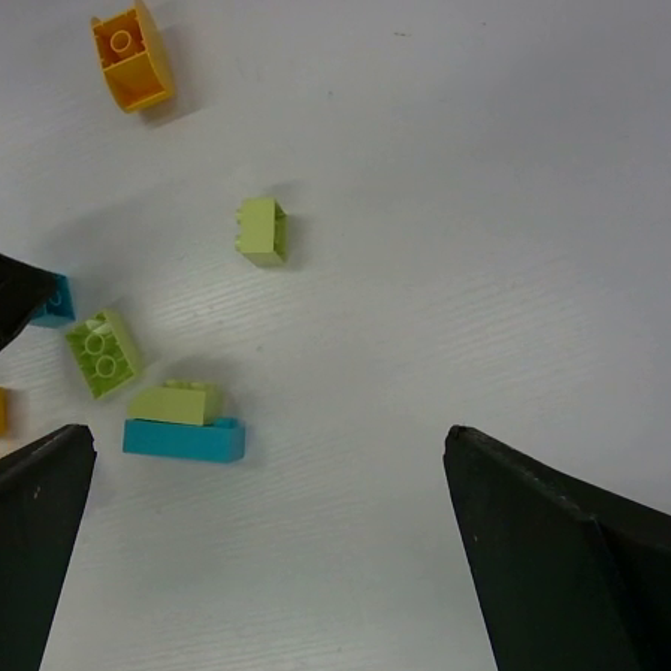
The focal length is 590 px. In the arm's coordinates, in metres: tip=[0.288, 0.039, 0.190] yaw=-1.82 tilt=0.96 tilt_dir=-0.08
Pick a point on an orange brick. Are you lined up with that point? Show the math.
Orange brick: pixel (132, 56)
Spot straight below the gripper: (350, 421)
Error right in the image ≈ -0.120 m
Error up in the image ≈ 0.217 m
Image right, in the arm's axes = (cos(yaw), sin(yaw)) = (cos(-1.82), sin(-1.82)) = (-0.247, -0.969)
Image up, in the arm's axes = (-sin(yaw), cos(yaw)) = (0.969, -0.247)
Move = error right × image right + error up × image up = -0.120 × (-0.247, -0.969) + 0.217 × (0.969, -0.247) = (0.240, 0.063) m
Goal = tip + move = (0.288, 0.039) + (0.240, 0.063) = (0.528, 0.102) m
Length of the move = √(0.240² + 0.063²) = 0.248 m
Lined up (within 0.02 m)? 0.248 ≥ 0.02, so no
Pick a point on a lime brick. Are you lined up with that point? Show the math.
Lime brick: pixel (260, 230)
Spot straight below the gripper: (350, 421)
Error right in the image ≈ -0.043 m
Error up in the image ≈ 0.105 m
Image right, in the arm's axes = (cos(yaw), sin(yaw)) = (cos(-1.82), sin(-1.82)) = (-0.247, -0.969)
Image up, in the arm's axes = (-sin(yaw), cos(yaw)) = (0.969, -0.247)
Move = error right × image right + error up × image up = -0.043 × (-0.247, -0.969) + 0.105 × (0.969, -0.247) = (0.112, 0.016) m
Goal = tip + move = (0.288, 0.039) + (0.112, 0.016) = (0.400, 0.055) m
Length of the move = √(0.112² + 0.016²) = 0.113 m
Lined up (within 0.02 m)? 0.113 ≥ 0.02, so no
